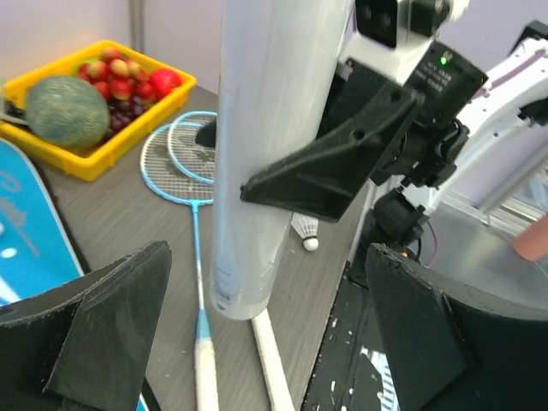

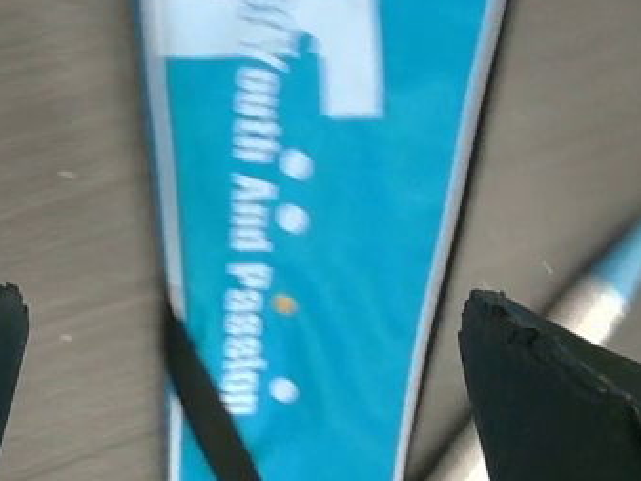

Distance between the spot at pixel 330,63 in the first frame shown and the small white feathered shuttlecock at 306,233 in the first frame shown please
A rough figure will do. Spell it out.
forty-seven centimetres
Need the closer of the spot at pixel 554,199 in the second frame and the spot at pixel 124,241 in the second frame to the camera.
the spot at pixel 124,241 in the second frame
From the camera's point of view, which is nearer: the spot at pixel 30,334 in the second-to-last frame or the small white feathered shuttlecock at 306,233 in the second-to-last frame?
the spot at pixel 30,334 in the second-to-last frame
